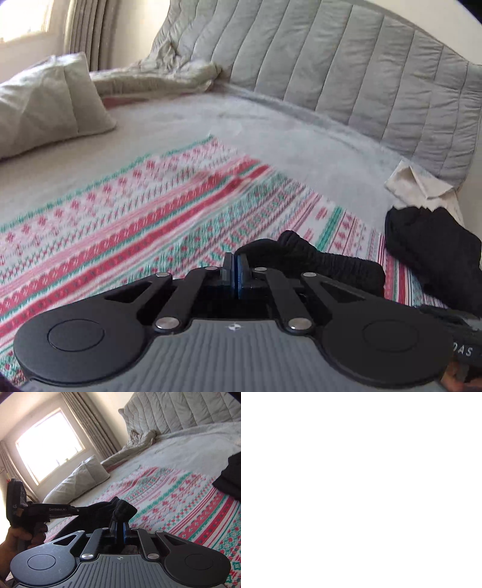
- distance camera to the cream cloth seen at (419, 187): 503 mm.
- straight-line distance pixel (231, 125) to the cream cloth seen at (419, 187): 595 mm.
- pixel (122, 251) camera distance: 208 mm.
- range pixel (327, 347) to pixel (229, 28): 1180 mm.
